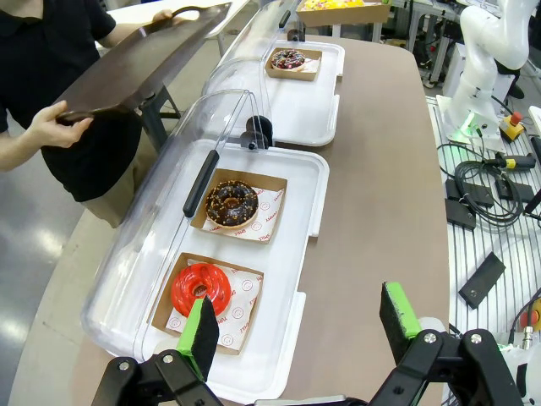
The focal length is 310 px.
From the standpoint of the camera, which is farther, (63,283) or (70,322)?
(63,283)

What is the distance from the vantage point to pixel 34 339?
121.7 centimetres

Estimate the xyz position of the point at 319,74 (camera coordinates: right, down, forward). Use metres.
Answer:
(0.137, -0.361, 0.776)

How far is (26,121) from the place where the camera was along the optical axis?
0.46 meters

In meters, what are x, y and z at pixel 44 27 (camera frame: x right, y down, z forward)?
(-0.423, -0.338, 0.388)

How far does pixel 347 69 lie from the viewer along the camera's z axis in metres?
0.80

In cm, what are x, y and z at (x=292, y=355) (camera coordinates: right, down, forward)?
(3.1, 20.7, 39.4)

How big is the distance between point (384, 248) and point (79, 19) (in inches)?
29.51

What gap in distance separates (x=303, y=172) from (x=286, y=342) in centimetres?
31.7

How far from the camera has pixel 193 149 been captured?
406 mm

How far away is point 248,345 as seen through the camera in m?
0.42

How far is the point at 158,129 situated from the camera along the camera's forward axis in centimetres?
170.5

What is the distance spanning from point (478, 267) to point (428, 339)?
678mm

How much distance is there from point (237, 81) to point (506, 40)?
26.52 inches

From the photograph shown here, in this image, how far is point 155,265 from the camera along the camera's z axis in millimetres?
323

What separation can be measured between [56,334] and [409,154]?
174.7cm

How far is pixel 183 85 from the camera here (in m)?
2.31

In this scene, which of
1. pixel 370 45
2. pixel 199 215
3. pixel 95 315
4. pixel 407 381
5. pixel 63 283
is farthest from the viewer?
pixel 63 283

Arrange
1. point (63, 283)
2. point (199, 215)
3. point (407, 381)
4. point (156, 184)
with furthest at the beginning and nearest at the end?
point (63, 283) > point (199, 215) > point (156, 184) > point (407, 381)

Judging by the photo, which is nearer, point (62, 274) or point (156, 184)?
point (156, 184)

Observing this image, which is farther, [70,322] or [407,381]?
[70,322]

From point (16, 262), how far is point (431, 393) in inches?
86.74

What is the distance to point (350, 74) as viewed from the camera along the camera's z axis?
78.5 centimetres
